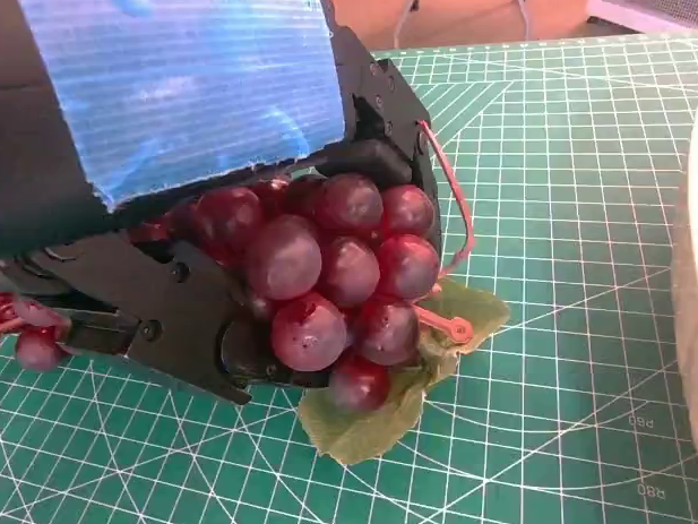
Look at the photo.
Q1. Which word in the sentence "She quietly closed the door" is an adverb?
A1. The adverb in that sentence is "quietly".

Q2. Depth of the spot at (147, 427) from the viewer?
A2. Approximately 0.144 m.

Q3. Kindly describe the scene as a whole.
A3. A black mechanical gripper with a blue covering on its upper part reaches around a cluster of dark red grapes with a green leaf beneath it. The work surface is a green mat marked with white grid lines and arcs. More grapes are visible at the left edge, and part of a pale, curved object appears at the right edge.

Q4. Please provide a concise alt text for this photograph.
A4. A black gripper is positioned around a bunch of red grapes above a green cutting mat.

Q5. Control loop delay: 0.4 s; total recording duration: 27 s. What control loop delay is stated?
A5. The stated control loop delay is 0.4 s.

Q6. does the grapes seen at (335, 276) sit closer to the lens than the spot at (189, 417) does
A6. yes

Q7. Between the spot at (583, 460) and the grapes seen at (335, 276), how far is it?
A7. It comes to 0.083 m.

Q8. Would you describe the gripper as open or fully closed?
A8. The gripper is at least partly open, as its fingers are spread apart around the fruit.

